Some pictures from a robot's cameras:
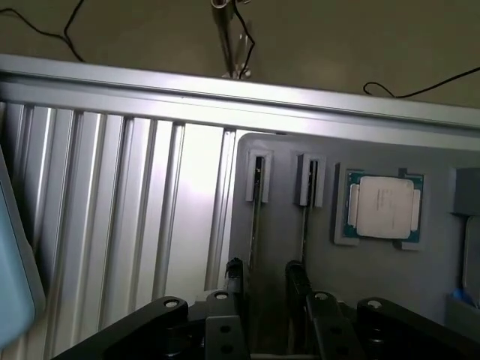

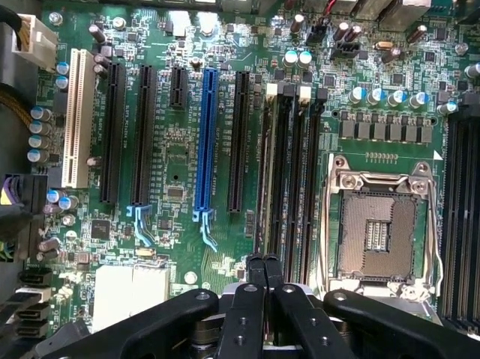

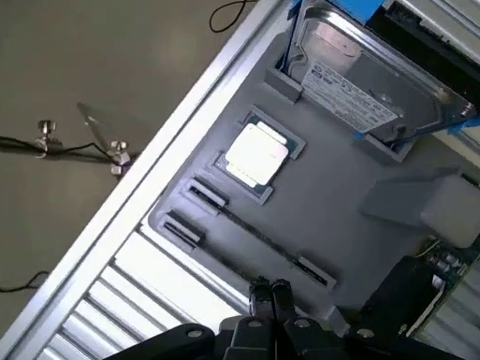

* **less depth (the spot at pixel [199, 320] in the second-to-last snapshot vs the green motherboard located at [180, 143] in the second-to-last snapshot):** spot at pixel [199, 320] in the second-to-last snapshot
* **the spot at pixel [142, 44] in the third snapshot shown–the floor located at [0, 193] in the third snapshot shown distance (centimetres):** 69.2
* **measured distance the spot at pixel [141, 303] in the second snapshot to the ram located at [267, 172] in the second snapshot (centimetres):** 11.6
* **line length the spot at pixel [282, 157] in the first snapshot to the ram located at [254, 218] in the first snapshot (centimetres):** 4.9
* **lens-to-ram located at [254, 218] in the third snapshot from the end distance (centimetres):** 21.5
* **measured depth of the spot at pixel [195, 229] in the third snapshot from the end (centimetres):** 23.0
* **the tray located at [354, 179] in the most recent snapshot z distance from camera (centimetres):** 31.2
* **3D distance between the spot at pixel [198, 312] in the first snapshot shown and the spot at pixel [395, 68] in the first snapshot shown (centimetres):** 126.6
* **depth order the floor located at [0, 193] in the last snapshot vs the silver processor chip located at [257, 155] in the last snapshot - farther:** floor
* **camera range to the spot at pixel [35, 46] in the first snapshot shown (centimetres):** 112.4
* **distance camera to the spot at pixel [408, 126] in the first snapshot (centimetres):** 23.0
